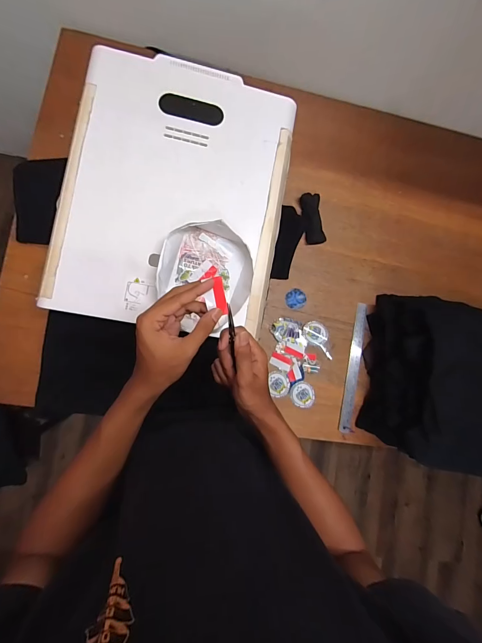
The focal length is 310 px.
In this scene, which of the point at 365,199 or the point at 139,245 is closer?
the point at 139,245

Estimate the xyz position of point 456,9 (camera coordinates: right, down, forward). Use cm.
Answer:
(48.8, -70.4, 69.6)

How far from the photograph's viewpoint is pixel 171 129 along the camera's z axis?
58.7 cm

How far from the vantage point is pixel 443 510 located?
1.658 metres

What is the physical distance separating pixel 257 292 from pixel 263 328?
0.181 metres

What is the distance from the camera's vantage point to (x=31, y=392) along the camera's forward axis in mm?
652

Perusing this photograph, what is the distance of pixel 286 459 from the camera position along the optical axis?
0.427 meters

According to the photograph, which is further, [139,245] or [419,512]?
[419,512]

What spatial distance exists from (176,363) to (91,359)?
0.358 m

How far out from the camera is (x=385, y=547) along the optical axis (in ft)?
5.290

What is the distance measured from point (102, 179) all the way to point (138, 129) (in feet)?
0.391

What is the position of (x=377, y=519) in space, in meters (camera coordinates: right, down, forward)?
(0.713, 1.031, 1.605)

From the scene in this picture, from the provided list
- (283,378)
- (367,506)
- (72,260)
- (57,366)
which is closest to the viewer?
(72,260)

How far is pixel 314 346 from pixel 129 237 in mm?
492

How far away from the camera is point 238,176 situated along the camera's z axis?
59.7cm

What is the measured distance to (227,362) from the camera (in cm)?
42.3

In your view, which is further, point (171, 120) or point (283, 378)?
point (283, 378)

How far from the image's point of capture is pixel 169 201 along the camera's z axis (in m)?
0.579

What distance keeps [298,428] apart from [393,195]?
0.661 meters

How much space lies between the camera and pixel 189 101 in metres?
0.596

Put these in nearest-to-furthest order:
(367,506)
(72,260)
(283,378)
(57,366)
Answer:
(72,260), (57,366), (283,378), (367,506)

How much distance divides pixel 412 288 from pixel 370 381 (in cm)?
28.1

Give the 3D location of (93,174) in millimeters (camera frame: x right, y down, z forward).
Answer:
(-268, -266, 559)
